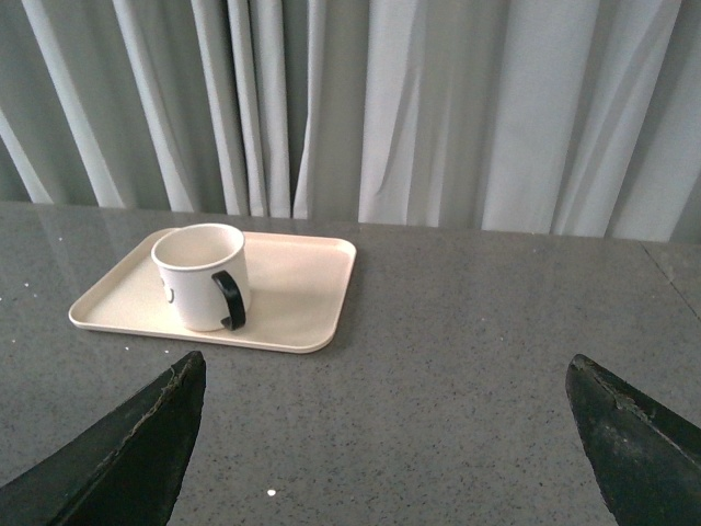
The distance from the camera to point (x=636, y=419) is 7.8cm.
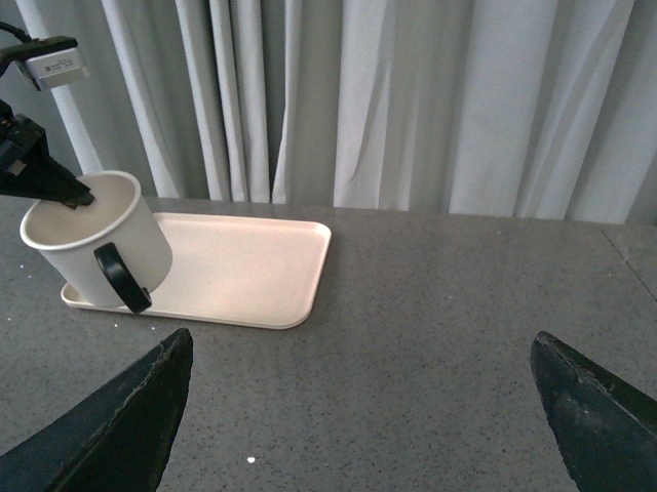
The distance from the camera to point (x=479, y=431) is 34.4cm.
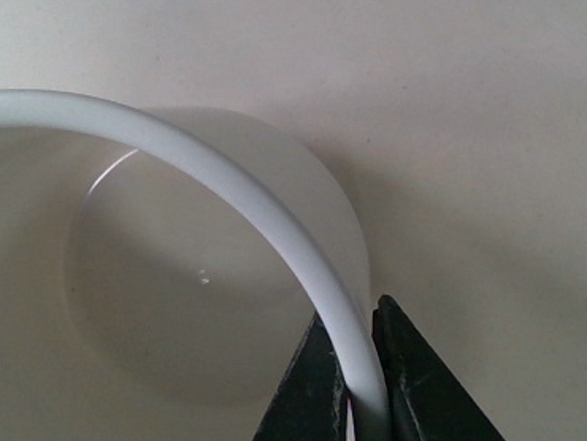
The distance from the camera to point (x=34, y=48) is 18.3cm.
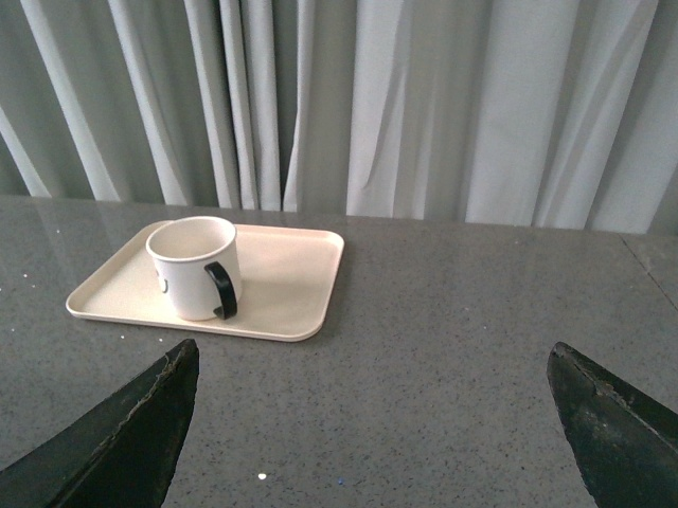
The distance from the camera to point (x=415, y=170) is 64.2cm.
